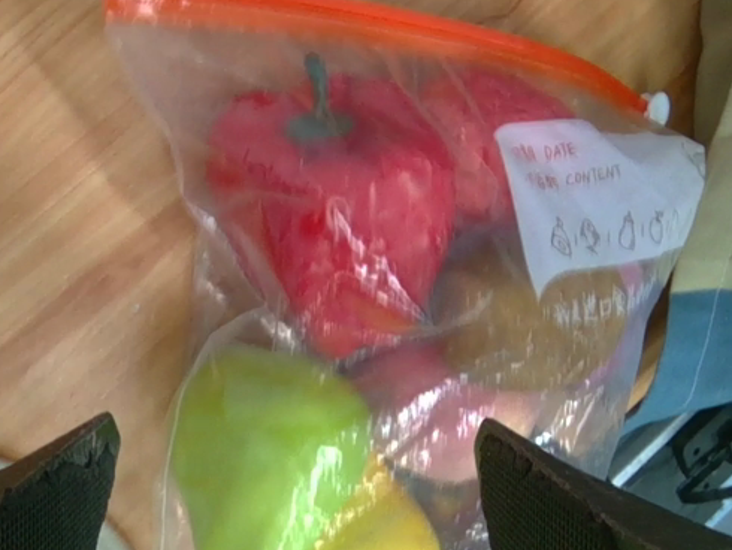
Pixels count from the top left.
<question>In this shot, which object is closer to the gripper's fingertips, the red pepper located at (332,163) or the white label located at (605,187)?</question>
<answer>the red pepper</answer>
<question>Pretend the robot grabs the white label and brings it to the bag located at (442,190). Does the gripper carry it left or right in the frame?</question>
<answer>left</answer>
